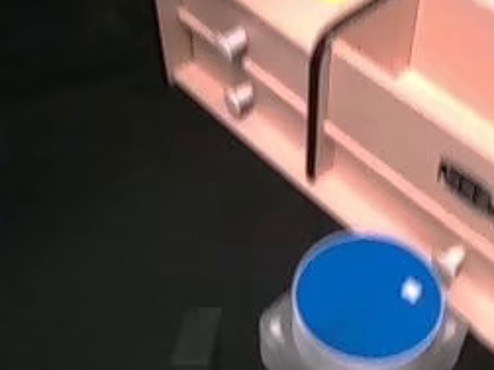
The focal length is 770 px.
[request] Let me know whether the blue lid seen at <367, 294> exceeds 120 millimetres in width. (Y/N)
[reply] N.
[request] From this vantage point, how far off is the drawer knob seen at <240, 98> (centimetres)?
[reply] ~38.4 centimetres.
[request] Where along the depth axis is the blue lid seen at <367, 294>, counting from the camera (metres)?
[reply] ~0.272 metres.
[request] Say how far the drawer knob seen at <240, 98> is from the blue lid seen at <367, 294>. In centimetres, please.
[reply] ~14.4 centimetres.
